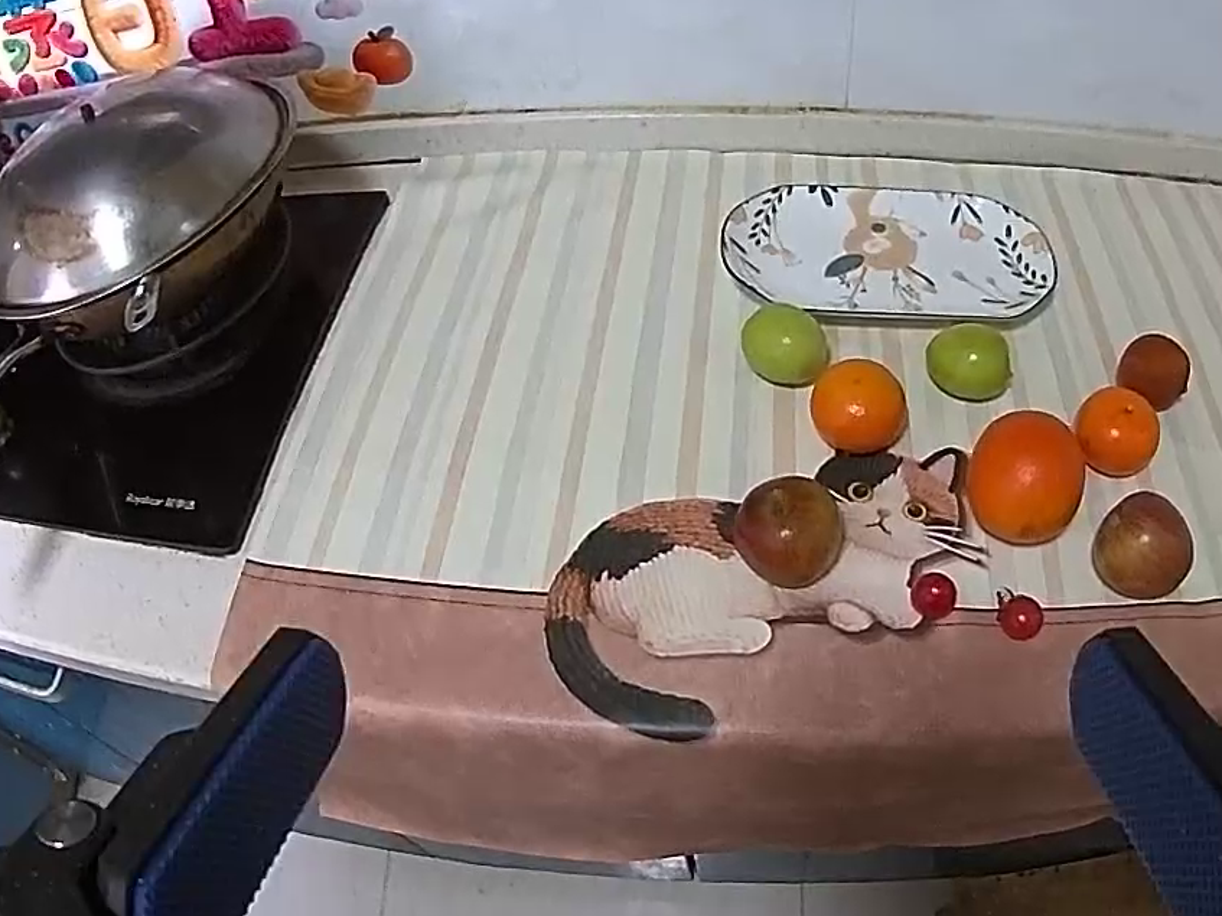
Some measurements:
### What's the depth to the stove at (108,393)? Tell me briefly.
Looks like 63.3 cm.

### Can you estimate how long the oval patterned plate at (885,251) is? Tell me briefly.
Around 28.7 cm long.

